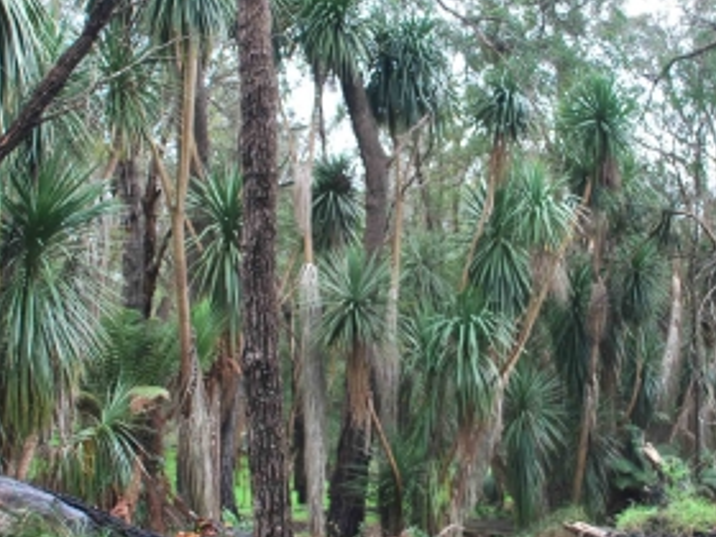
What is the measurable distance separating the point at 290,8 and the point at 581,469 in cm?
827

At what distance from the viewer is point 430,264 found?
18.3 meters

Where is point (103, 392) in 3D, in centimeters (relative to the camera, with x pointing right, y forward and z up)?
(-279, 1293, -136)

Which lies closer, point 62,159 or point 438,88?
point 62,159

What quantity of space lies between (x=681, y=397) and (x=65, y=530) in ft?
52.2

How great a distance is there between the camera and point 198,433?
12766 millimetres

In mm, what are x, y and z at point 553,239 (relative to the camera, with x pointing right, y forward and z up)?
(2684, 15761, 404)

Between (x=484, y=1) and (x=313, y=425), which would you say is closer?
(x=313, y=425)

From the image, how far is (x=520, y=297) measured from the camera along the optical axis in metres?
16.4

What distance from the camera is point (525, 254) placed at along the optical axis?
54.1ft

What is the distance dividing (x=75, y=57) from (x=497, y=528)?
14.9 m

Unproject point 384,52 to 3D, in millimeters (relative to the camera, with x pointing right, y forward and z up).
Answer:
(375, 15901, 2976)

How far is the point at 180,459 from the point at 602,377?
8.75 metres

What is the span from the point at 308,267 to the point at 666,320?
31.8 feet

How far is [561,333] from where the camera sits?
732 inches

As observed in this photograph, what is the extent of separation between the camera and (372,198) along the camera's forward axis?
646 inches

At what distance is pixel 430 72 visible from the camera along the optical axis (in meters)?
16.0

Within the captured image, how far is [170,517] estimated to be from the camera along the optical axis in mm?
12704

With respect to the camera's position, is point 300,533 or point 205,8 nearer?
point 205,8

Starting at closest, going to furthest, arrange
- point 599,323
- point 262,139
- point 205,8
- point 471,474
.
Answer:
point 262,139
point 205,8
point 471,474
point 599,323

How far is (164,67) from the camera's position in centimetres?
1379

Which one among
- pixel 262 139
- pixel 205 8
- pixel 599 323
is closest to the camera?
pixel 262 139

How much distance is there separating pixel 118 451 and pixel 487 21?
14.3 metres
